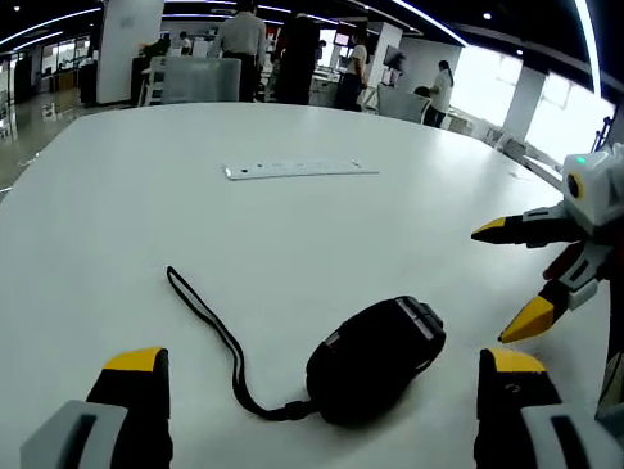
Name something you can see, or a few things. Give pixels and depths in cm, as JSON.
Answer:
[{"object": "tape measure", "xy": [374, 357], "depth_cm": 14.1}]

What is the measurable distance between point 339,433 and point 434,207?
41.7cm

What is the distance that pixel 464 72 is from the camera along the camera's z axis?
15.845 feet

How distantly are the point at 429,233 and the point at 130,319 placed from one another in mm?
388

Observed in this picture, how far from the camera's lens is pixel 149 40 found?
3.285 metres

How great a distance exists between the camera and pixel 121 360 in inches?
3.08

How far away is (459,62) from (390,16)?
6.510 ft

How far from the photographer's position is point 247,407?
0.496ft

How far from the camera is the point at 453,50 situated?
4.789m

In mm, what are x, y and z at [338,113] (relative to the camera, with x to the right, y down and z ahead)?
(99, -486, 1012)

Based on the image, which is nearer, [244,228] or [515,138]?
[244,228]

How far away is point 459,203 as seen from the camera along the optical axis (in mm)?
504

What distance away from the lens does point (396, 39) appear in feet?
17.483

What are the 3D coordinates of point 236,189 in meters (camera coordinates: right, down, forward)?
(-0.107, -0.063, 0.372)

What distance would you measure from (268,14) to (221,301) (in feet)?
22.721

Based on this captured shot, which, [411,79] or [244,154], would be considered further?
[411,79]

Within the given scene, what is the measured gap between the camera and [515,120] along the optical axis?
13.383 feet
